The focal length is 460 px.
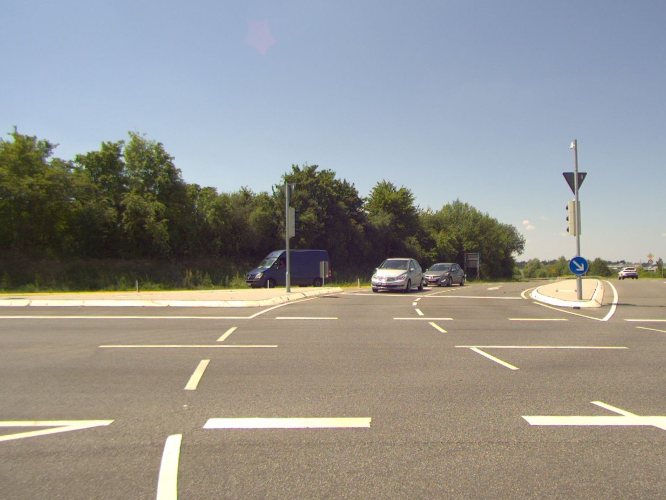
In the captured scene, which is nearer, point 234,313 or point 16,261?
point 234,313

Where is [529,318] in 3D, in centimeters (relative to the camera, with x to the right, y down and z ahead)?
(472, 159, 1063)

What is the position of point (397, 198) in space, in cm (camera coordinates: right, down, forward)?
(706, -534, 4961)

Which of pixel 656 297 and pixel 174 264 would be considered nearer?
pixel 656 297

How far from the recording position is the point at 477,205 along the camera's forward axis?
229 ft

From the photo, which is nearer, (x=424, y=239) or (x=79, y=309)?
(x=79, y=309)

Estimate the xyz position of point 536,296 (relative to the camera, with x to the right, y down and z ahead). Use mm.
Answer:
(7323, 1585, 15884)

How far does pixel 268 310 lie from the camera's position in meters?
12.0

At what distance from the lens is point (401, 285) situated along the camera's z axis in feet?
68.4

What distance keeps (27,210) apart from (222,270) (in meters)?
12.3

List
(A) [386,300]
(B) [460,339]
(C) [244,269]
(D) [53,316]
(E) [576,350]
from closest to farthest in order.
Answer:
(E) [576,350] → (B) [460,339] → (D) [53,316] → (A) [386,300] → (C) [244,269]

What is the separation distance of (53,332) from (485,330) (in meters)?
8.35

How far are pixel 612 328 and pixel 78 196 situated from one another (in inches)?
1288

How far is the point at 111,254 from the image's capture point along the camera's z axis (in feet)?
106

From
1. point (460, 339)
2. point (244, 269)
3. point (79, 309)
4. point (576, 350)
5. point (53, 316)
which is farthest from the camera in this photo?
point (244, 269)

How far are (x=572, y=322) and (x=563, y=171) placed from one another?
676cm

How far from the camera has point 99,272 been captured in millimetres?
30506

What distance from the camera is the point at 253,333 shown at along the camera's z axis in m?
8.96

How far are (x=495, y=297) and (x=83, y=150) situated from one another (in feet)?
94.5

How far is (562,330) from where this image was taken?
9.06 m

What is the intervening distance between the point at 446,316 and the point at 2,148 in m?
31.7

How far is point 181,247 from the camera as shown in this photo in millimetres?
35528

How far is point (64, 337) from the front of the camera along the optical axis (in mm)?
8452
